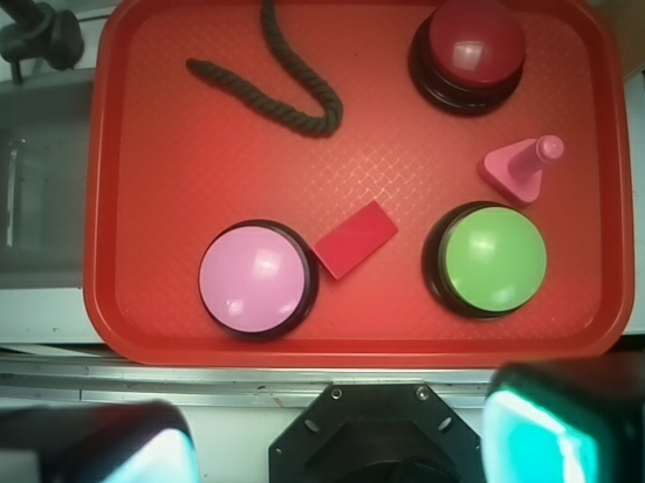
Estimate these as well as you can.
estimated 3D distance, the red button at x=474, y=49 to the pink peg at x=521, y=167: 0.09 metres
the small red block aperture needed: 0.03 metres
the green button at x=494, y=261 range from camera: 0.26 metres
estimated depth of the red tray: 0.29 metres
